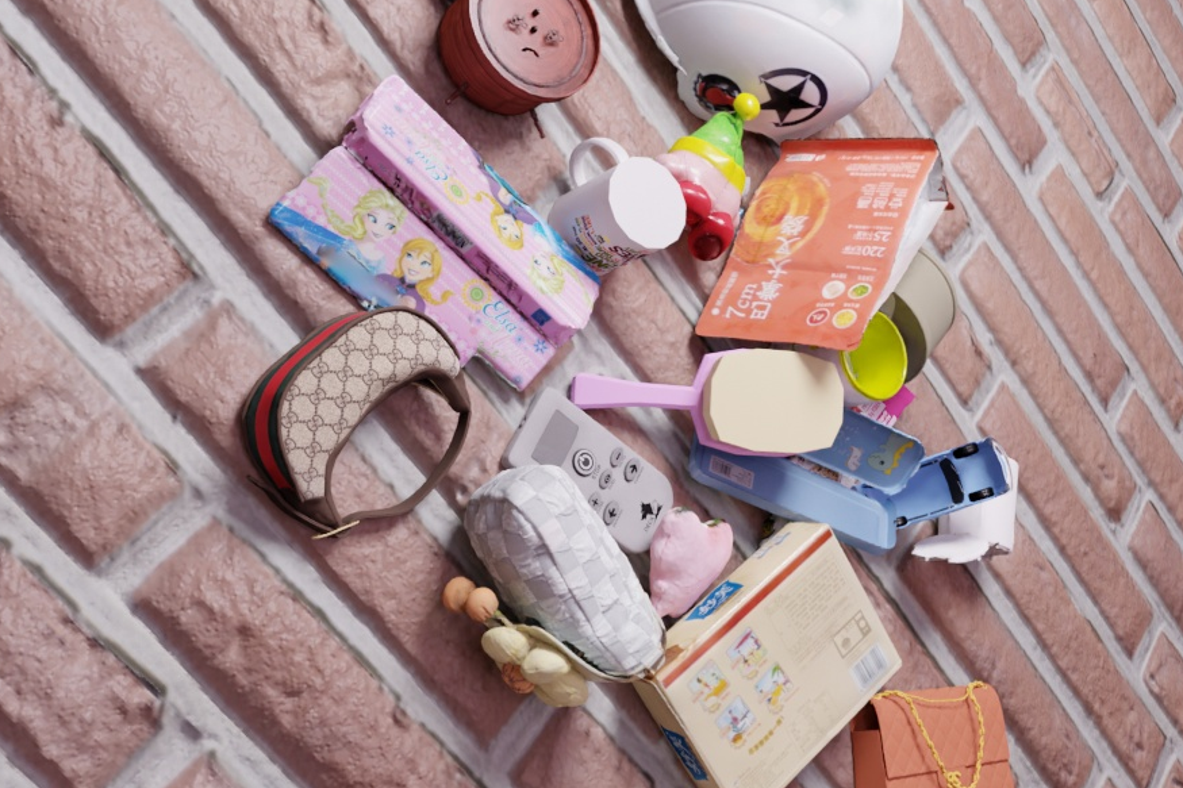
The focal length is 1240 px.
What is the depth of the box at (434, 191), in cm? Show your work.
Opposite edges: (329, 151), (553, 356)
Physical size across the line of sight ≈ 22.7 cm
Size in pixels = √((553 − 329)² + (356 − 151)²) = 304 px
Depth = focal length × physical size ÷ size in pixels = 1240 × 22.7 ÷ 304 = 92.6 cm
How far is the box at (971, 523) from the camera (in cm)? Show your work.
Opposite edges: (1011, 458), (924, 559)
Physical size across the line of sight ≈ 13.1 cm
Size in pixels = √((1011 − 924)² + (559 − 458)²) = 133 px
Depth = focal length × physical size ÷ size in pixels = 1240 × 13.1 ÷ 133 = 122.1 cm
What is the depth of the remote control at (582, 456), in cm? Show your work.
Opposite edges: (527, 408), (672, 507)
Physical size across the line of sight ≈ 14.1 cm
Size in pixels = √((672 − 527)² + (507 − 408)²) = 176 px
Depth = focal length × physical size ÷ size in pixels = 1240 × 14.1 ÷ 176 = 99.3 cm
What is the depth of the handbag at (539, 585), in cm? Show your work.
Opposite edges: (496, 474), (643, 679)
Physical size across the line of sight ≈ 18.2 cm
Size in pixels = √((643 − 496)² + (679 − 474)²) = 252 px
Depth = focal length × physical size ÷ size in pixels = 1240 × 18.2 ÷ 252 = 89.6 cm
